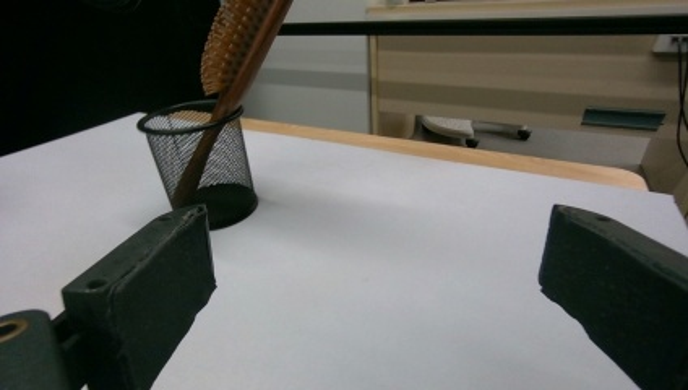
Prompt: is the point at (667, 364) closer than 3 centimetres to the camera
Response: No.

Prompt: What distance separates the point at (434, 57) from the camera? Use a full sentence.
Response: The photo places the point at (434, 57) at a depth of 135.3 centimetres.

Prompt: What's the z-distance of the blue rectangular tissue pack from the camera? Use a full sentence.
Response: I don't see any blue rectangular tissue pack in this image.

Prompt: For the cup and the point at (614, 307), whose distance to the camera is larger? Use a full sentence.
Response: Of the two, the cup and the point at (614, 307), the farther is the cup.

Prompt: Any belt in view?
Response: No.

